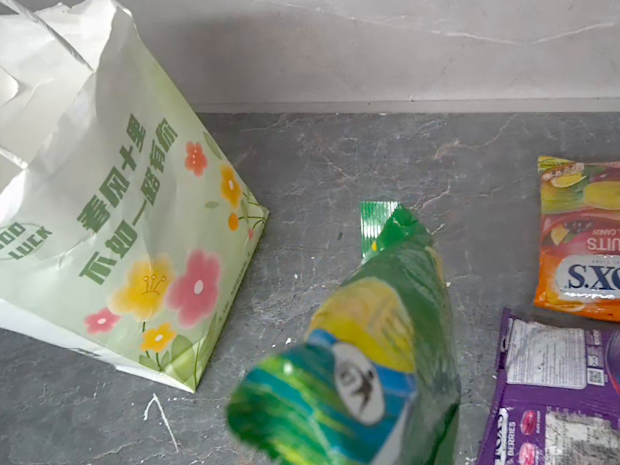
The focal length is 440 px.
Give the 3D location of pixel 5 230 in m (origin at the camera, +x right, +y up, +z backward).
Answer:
(-0.166, -0.001, -0.288)

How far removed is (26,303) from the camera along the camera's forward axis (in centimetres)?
31.8

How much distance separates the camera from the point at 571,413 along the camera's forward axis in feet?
0.968

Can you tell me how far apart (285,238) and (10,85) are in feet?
0.856

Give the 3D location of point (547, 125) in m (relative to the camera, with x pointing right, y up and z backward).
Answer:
(0.269, 0.113, -0.461)

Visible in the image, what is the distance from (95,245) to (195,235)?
94 mm

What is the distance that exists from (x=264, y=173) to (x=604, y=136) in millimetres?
403

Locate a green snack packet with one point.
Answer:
(374, 373)

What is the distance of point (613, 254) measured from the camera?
0.341 m

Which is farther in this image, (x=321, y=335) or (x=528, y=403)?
(x=528, y=403)

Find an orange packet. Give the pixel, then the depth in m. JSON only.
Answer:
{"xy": [617, 250], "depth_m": 0.341}

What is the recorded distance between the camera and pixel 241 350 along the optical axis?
0.478m

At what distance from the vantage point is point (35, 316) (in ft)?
1.070

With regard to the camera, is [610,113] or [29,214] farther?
[610,113]

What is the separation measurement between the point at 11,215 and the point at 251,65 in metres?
0.390

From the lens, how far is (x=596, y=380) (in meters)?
0.299

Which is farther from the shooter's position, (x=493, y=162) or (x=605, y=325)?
(x=493, y=162)

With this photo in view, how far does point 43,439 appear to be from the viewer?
524mm

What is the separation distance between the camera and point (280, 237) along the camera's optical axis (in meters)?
0.530
